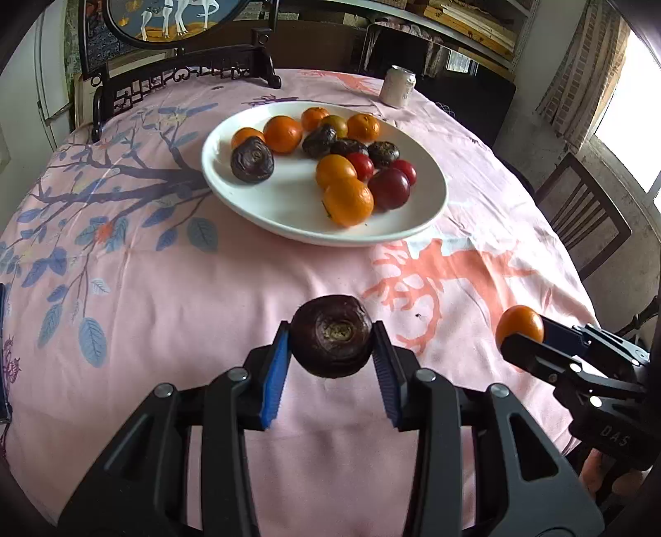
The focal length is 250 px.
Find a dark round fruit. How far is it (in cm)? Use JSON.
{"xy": [331, 329], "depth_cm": 11.0}
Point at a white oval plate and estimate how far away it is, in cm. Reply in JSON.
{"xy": [285, 205], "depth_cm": 21.4}
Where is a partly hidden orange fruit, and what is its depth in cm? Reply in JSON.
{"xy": [283, 133], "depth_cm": 23.4}
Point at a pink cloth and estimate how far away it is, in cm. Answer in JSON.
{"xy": [139, 282], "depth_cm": 15.2}
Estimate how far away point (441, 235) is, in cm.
24.0
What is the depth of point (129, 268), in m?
0.156
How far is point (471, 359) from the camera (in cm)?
16.8
